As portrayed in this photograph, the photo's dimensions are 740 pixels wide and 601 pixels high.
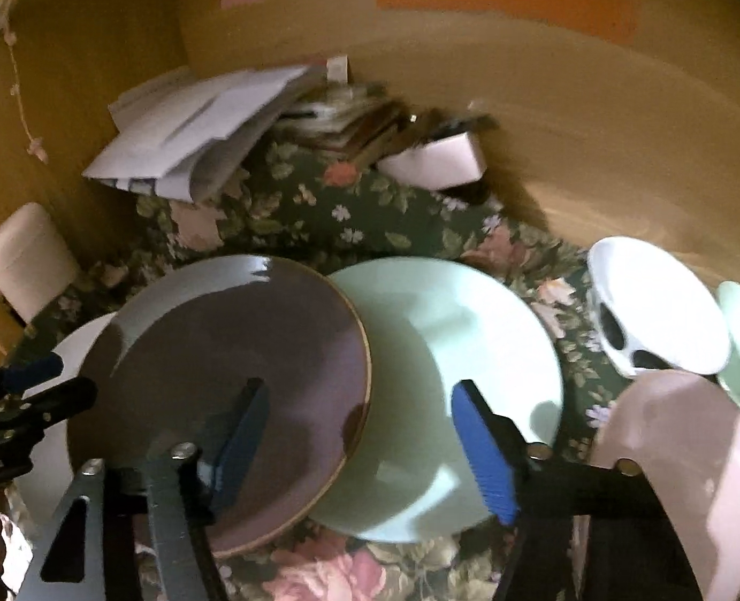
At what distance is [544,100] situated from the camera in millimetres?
199

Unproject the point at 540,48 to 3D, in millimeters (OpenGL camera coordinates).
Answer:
(130, 189, -169)

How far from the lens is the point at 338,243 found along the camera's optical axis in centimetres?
23.0

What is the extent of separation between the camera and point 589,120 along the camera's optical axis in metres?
0.190

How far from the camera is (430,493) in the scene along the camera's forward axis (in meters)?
0.145

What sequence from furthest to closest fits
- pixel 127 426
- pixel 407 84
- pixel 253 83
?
pixel 407 84 → pixel 253 83 → pixel 127 426

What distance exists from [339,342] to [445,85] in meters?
0.224

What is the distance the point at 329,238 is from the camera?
227 millimetres

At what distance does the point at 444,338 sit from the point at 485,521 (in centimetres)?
11.8

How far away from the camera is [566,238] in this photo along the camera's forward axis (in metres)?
0.269

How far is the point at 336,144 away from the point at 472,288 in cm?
13.4

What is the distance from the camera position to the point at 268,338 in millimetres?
198

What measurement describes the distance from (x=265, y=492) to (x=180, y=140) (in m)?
0.207

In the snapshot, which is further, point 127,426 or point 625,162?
point 625,162

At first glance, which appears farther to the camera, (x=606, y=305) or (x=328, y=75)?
(x=328, y=75)

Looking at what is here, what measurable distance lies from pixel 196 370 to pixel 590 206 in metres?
0.340

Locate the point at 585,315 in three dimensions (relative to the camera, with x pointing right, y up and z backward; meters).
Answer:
(0.174, -0.012, -0.227)

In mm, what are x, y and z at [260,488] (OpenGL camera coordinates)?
(-49, -86, -127)

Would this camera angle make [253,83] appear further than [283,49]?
No

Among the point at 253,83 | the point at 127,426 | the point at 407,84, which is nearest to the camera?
the point at 127,426

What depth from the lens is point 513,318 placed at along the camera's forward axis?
0.202 m

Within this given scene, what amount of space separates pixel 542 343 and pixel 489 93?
19.7 cm

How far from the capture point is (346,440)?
0.133m
